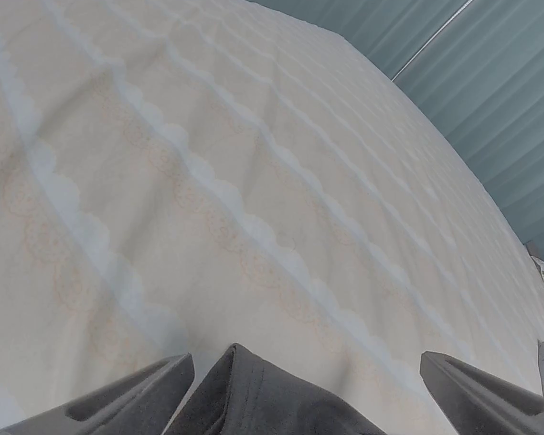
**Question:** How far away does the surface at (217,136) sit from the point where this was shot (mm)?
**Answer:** 181

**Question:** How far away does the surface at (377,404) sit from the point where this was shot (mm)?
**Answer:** 118

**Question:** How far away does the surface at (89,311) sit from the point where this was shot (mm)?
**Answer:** 88

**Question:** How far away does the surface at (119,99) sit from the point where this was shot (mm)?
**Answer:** 156

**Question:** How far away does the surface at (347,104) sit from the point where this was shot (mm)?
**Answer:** 372

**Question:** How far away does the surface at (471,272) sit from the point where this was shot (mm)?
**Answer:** 282

